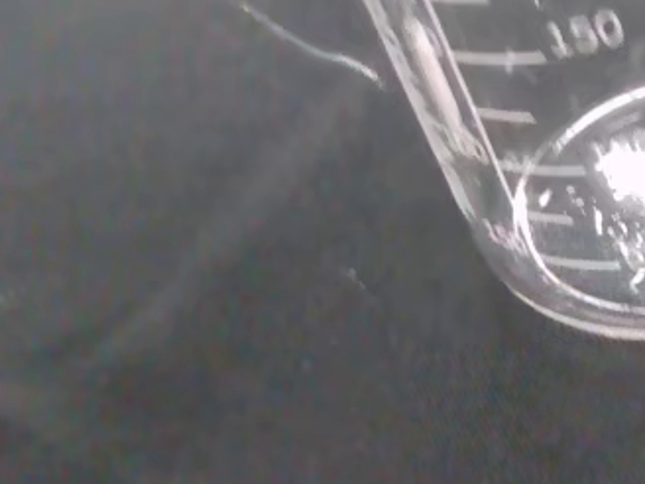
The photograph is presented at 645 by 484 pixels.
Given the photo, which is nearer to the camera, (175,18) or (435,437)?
(435,437)

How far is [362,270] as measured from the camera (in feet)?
0.669

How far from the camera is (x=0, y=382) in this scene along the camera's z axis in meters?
0.222

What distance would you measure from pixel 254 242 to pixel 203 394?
33 mm

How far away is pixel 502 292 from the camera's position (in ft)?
0.615

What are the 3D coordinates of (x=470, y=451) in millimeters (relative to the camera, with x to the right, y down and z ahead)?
(21, 30, 170)

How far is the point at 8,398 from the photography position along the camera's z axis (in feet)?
0.714

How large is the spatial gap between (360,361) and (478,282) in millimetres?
23

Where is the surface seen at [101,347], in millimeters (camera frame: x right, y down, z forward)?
(-39, 18, 217)

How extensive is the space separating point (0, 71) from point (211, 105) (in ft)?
0.247

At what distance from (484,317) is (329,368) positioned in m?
0.026

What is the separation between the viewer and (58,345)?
0.730 ft

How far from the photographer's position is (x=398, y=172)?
0.218 meters

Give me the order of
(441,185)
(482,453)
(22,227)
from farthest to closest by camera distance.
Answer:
(22,227) → (441,185) → (482,453)

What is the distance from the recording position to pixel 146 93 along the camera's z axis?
0.889 feet

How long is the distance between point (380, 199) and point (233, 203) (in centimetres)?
3.2

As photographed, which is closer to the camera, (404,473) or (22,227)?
(404,473)

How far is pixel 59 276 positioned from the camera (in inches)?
9.30

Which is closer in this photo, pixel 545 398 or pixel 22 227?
pixel 545 398

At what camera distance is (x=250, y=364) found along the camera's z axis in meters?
0.199

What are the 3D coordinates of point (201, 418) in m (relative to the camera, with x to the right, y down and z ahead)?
(-0.019, 0.028, 0.196)

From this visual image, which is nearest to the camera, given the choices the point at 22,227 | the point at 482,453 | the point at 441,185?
the point at 482,453

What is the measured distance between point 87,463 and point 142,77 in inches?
4.19
